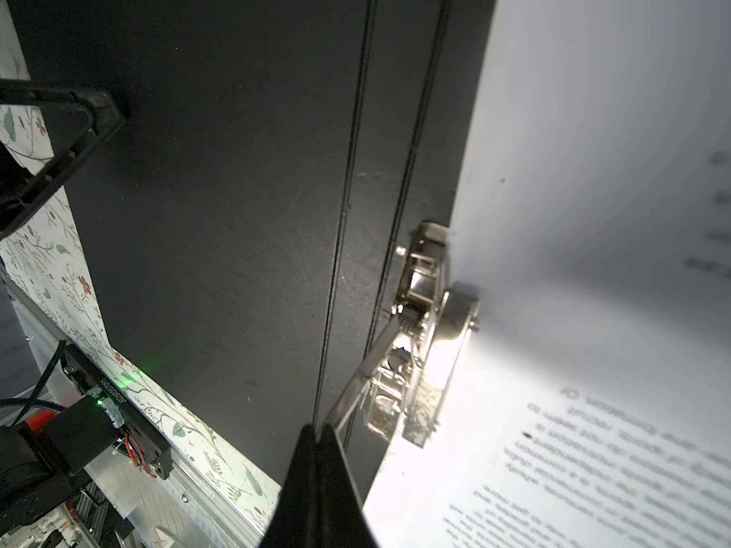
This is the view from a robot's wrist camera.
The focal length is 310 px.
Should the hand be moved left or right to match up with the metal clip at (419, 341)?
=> Right.
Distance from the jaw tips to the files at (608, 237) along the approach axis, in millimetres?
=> 8 mm.
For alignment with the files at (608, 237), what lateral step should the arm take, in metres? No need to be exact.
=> 0.07 m right.
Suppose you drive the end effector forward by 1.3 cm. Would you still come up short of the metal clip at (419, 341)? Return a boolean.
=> True
